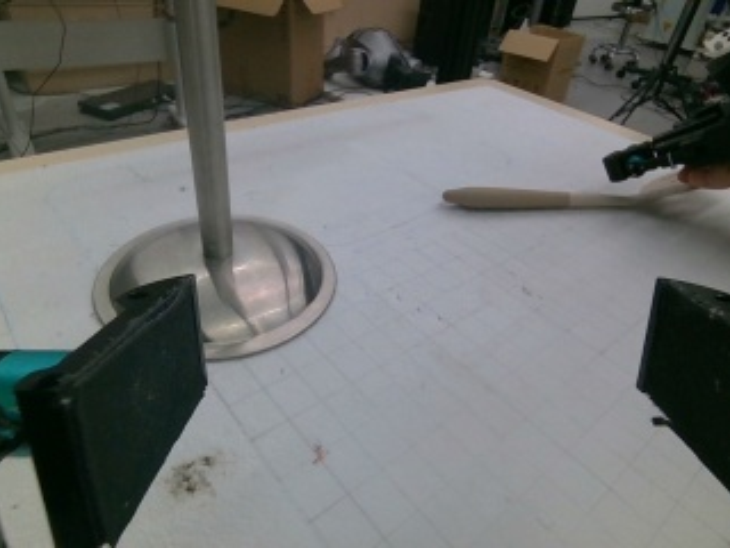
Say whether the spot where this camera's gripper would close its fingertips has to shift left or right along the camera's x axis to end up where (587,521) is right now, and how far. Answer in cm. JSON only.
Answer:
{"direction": "right", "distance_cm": 8.6}

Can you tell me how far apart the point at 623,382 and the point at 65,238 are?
1.223 ft

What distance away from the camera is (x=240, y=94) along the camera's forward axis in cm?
231.5

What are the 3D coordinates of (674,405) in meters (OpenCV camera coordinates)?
(0.054, 0.023, 0.085)

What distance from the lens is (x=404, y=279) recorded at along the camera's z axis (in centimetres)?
34.1

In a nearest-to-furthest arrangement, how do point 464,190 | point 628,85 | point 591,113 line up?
1. point 464,190
2. point 591,113
3. point 628,85

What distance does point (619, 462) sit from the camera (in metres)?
0.24

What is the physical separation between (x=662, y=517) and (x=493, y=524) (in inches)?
3.12

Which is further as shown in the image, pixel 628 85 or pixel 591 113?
pixel 628 85

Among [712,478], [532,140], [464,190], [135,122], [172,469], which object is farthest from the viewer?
[135,122]

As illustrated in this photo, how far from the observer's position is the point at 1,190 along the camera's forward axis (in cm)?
38.6

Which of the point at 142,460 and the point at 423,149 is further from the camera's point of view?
the point at 423,149

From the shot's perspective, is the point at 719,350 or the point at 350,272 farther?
the point at 350,272

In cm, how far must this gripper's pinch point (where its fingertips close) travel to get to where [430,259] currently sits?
25.4

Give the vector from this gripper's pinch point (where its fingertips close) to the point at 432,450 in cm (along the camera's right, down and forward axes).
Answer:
(2.1, 7.7, 12.2)

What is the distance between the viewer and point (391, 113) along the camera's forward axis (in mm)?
606

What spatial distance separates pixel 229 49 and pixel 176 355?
242.0 centimetres

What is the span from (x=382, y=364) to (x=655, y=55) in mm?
4063

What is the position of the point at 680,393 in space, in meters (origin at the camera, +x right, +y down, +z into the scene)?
(0.054, 0.021, 0.084)

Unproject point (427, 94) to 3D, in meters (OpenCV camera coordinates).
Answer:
(0.087, -0.247, 0.681)

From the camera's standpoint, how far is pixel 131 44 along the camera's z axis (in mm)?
1719

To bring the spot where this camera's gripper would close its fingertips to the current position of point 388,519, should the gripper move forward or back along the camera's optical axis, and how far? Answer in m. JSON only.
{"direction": "forward", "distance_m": 0.095}

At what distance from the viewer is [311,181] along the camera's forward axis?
0.45 metres

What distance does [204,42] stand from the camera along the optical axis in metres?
0.24

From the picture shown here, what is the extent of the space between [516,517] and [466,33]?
184.1cm

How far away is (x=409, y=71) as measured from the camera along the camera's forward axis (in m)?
2.35

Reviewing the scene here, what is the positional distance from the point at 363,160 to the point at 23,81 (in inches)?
81.19
